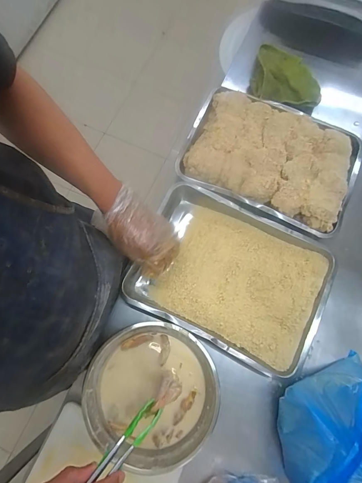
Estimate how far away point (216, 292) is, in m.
0.575
